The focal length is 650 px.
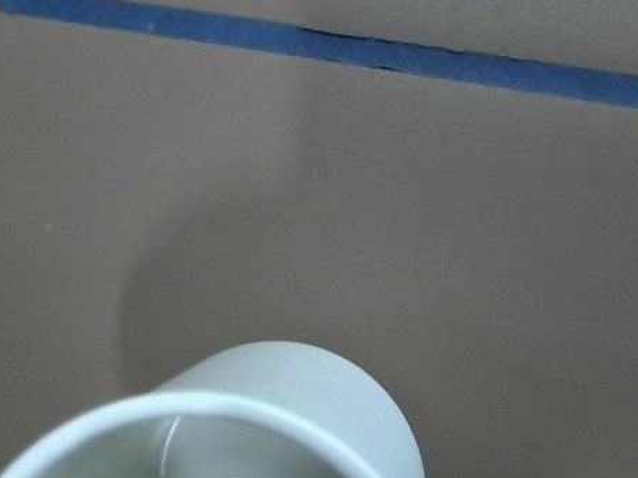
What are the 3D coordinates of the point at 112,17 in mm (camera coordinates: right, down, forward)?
(-66, -72, 210)

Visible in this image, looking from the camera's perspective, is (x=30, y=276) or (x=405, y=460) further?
(x=30, y=276)

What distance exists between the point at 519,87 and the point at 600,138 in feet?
0.10

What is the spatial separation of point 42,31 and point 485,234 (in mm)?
157

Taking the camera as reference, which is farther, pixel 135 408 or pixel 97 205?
pixel 97 205

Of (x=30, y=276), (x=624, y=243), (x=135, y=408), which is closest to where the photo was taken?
(x=135, y=408)

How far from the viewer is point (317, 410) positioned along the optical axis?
0.17 meters

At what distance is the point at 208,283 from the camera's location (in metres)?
0.21

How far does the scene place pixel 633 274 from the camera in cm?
19.6

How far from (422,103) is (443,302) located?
6.3cm

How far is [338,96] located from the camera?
0.20 m

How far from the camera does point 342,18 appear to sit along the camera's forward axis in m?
0.20

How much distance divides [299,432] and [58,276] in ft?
0.34

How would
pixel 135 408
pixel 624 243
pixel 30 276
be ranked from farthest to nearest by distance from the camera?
pixel 30 276, pixel 624 243, pixel 135 408

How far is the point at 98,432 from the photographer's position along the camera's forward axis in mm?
165

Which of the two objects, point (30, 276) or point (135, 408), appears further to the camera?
point (30, 276)

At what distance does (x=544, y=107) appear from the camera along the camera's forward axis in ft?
0.65

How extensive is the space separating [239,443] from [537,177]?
0.397ft

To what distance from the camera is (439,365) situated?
0.20 m

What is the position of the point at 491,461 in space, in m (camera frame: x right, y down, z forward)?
(0.054, 0.069, 0.203)

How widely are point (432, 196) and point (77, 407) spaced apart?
132 millimetres

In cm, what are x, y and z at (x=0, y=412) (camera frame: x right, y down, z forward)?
(-10.2, 5.6, 21.9)

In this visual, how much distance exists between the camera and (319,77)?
8.03 inches
